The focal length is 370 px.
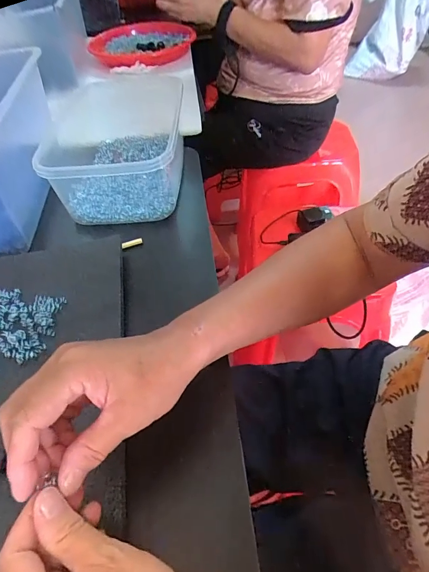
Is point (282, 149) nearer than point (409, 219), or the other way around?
point (409, 219)

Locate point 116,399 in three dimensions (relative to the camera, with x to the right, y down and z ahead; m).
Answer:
(-0.060, 0.070, 0.229)

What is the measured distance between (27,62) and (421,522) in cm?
68.3

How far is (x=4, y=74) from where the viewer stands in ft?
1.715

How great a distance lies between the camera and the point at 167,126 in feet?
2.328

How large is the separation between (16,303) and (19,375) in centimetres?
8.6

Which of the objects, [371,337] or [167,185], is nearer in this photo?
[167,185]

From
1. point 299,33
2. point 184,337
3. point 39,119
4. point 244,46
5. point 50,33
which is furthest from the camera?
point 244,46

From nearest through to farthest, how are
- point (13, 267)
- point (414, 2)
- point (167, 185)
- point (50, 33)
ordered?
point (13, 267) < point (167, 185) < point (50, 33) < point (414, 2)

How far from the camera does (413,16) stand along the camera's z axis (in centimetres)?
222.2

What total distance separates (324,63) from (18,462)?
922 millimetres

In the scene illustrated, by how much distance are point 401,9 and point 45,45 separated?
7.677 feet

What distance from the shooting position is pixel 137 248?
1.476ft

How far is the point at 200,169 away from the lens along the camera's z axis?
0.562m

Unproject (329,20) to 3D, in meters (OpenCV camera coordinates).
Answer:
(0.228, -0.525, 0.734)

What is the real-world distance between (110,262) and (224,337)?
0.650 feet

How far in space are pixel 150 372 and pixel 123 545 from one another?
92 millimetres

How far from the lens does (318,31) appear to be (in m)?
0.740

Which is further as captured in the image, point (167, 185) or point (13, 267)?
point (167, 185)

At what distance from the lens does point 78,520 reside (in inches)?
8.16

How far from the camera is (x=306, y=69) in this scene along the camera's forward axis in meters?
0.843

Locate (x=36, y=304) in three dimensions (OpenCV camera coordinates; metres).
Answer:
(-0.182, 0.019, 0.380)

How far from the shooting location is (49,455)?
0.233 meters
